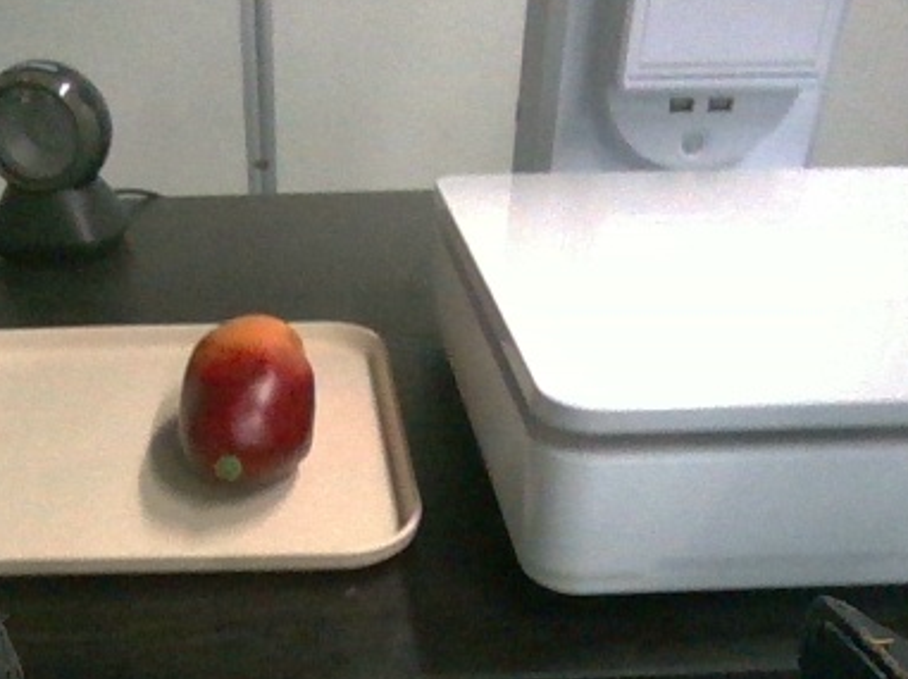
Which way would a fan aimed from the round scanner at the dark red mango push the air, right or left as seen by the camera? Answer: Right.
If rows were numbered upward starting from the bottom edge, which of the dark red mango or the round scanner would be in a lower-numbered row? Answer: The dark red mango.
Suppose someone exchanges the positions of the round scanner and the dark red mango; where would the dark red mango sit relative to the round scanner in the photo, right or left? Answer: Left.
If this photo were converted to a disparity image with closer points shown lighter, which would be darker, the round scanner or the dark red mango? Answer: The round scanner.
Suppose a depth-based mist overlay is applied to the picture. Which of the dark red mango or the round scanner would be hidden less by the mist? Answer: The dark red mango.
